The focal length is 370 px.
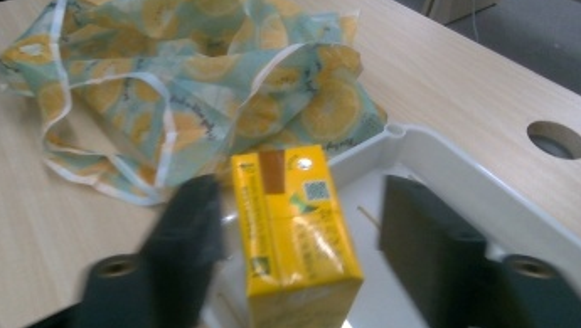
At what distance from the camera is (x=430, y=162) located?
11.42 inches

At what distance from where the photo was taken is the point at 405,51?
432 mm

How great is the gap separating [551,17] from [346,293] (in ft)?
7.274

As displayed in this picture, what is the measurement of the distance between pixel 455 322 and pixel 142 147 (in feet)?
0.820

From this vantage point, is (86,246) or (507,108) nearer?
(86,246)

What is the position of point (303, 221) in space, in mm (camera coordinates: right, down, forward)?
(5, 22, 139)

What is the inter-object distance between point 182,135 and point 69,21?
203mm

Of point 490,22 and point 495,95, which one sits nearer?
point 495,95

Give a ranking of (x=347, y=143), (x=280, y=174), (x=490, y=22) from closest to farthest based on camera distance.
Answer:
(x=280, y=174), (x=347, y=143), (x=490, y=22)

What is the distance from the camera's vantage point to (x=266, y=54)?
24.3 cm

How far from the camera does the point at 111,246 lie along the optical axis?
244 mm

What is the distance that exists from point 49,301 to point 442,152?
0.287m

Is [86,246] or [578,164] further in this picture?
[578,164]

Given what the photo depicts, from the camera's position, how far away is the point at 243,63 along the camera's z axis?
24.6cm

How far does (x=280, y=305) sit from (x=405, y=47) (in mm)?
379

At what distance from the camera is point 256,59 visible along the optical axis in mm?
244

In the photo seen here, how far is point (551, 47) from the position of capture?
1.656m

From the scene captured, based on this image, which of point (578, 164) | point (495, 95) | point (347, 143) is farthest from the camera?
point (495, 95)

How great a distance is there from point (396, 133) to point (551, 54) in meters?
1.730

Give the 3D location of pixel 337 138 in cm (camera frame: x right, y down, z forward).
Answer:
(3.6, -1.9, 28.5)

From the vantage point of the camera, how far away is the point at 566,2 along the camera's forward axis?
6.371ft

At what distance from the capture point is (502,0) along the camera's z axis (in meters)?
1.931

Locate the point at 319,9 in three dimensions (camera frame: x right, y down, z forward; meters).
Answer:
(0.037, -0.202, 0.488)
